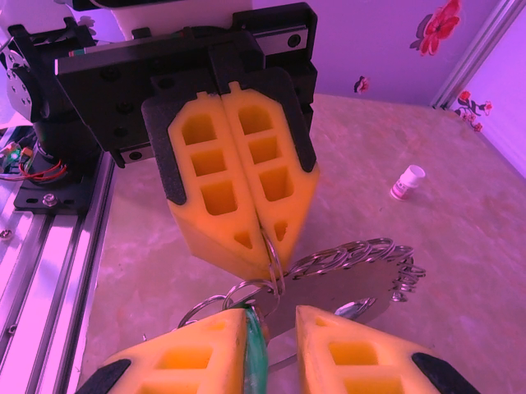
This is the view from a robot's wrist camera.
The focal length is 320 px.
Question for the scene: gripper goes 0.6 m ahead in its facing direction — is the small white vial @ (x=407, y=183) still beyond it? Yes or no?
no
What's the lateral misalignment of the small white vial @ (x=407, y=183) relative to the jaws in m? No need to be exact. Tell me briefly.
For the small white vial @ (x=407, y=183): 0.20 m right.
